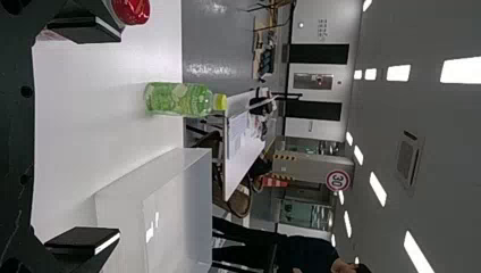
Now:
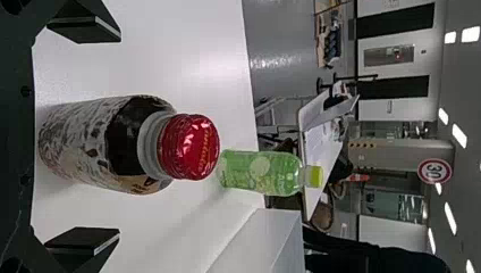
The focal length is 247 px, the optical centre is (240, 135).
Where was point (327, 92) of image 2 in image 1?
[253, 92]
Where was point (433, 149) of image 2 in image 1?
[340, 165]
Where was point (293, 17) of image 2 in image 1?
[233, 28]
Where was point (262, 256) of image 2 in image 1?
[175, 166]
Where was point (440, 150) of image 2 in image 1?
[344, 166]
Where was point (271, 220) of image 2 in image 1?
[187, 152]
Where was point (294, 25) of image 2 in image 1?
[234, 35]
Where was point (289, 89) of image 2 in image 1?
[224, 93]
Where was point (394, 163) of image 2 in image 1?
[309, 175]
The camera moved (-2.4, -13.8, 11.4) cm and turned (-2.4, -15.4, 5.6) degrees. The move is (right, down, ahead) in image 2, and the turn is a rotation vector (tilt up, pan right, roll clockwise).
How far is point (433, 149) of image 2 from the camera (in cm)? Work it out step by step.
In image 1: (340, 165)
Lens distortion: small
With the camera's turn undone = (340, 165) rotated by (2.4, 15.4, -5.6) degrees = (431, 144)
Parallax in y = 144 − 149 = -5 px, too small to triangulate
Depth by eye ≈ 624.9 cm
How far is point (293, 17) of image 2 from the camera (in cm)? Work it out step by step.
In image 1: (233, 28)
Lens distortion: small
With the camera's turn undone = (233, 28) rotated by (2.4, 15.4, -5.6) degrees = (289, 11)
Parallax in y = 11 − 17 = -6 px, too small to triangulate
Depth by eye ≈ 330.0 cm
